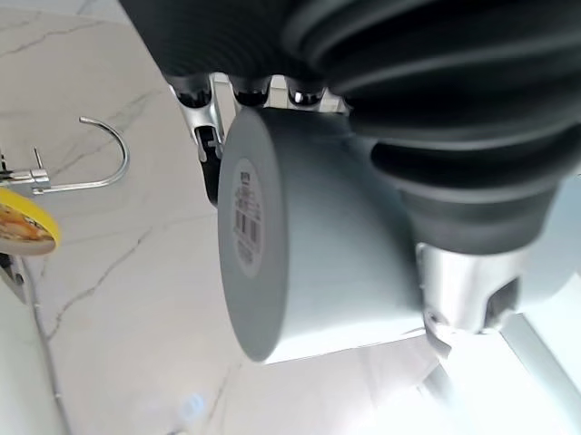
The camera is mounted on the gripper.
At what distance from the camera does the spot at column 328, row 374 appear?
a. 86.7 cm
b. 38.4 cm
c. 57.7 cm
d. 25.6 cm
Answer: a.
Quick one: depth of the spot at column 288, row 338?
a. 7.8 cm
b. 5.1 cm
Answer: a.
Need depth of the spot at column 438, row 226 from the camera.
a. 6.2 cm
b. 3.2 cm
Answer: a.
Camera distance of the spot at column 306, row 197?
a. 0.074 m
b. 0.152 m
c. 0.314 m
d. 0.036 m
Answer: a.
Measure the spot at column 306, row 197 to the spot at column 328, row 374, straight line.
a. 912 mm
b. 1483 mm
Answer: a.
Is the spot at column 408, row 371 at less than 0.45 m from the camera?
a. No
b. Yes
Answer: a.
